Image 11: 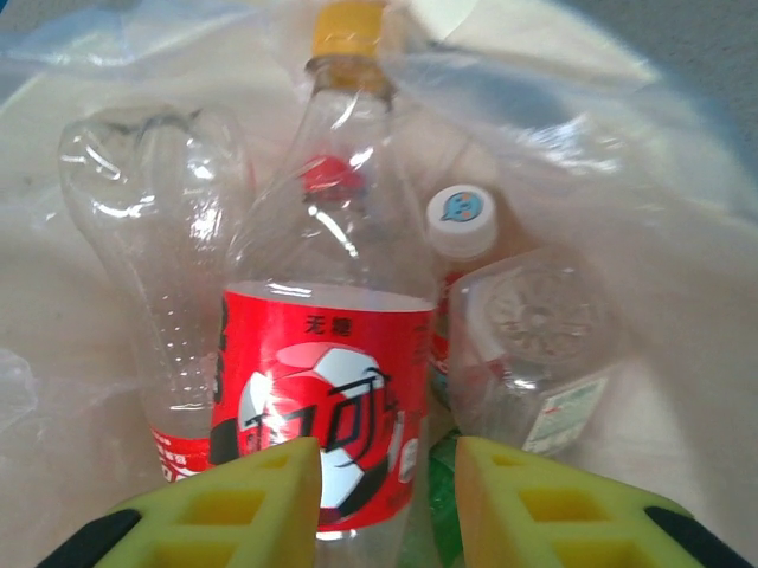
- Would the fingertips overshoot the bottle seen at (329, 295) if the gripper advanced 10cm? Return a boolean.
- True
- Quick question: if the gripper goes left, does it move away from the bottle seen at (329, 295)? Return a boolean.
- False
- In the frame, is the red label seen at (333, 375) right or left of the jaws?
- Left.
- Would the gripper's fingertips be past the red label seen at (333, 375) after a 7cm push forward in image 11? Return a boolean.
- True
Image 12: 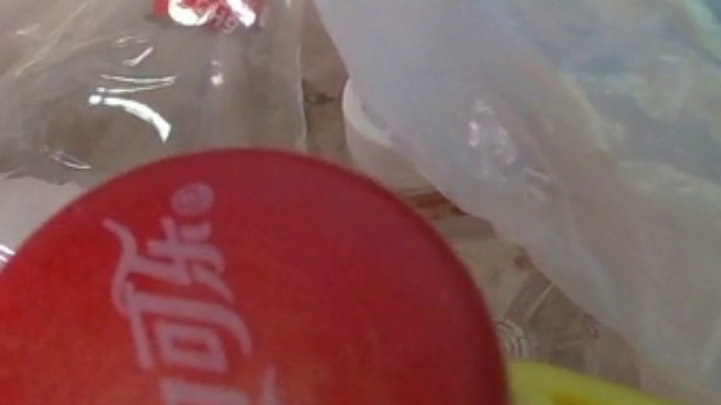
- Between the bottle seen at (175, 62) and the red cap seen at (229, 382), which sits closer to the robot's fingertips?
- The red cap.
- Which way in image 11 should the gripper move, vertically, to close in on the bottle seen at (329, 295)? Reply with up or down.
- Up.
